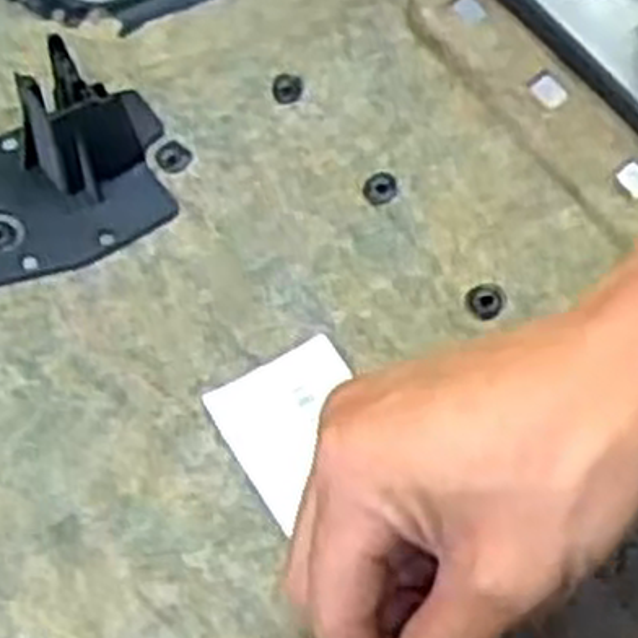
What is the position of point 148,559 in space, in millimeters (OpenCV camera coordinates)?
(-54, 77, 407)

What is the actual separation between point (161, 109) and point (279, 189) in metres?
0.06

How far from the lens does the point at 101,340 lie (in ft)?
1.48

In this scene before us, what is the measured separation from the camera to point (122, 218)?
475 millimetres

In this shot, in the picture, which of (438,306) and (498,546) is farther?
(438,306)

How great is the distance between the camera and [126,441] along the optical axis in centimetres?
42.9

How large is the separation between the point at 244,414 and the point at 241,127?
0.386ft

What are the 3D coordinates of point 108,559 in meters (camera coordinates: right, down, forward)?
(-0.067, 0.076, 0.405)

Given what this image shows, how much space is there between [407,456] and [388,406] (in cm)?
1.7

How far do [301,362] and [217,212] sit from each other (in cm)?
7.1

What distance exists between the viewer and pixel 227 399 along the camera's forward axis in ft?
1.46

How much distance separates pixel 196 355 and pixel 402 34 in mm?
149

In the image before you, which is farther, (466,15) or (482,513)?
(466,15)

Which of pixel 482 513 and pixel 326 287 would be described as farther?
pixel 326 287

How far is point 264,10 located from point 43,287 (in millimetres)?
167

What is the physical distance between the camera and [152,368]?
44.7cm

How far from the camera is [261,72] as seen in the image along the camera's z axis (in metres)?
0.51

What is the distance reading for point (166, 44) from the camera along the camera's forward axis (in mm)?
540

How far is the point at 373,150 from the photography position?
48.4cm

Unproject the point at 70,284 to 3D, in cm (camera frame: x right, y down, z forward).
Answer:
(-8.9, -1.2, 46.2)

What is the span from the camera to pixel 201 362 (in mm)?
449
